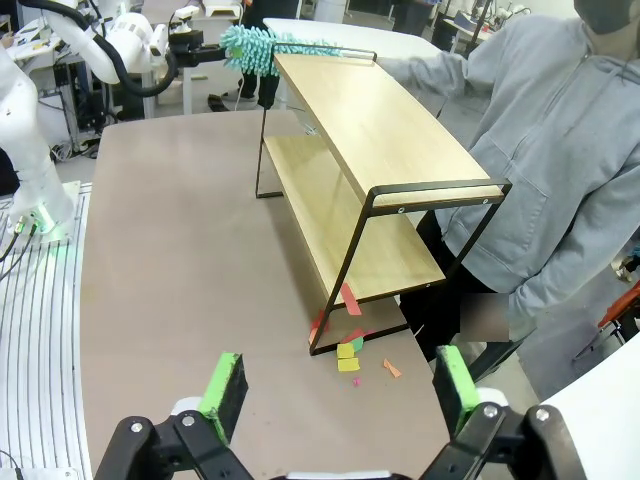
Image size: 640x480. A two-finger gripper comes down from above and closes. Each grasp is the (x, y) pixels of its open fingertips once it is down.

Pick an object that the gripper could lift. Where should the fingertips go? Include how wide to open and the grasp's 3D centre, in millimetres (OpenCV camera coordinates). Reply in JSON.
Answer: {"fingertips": [[415, 178], [436, 203]], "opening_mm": 41, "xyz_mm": [116, -62, 373]}

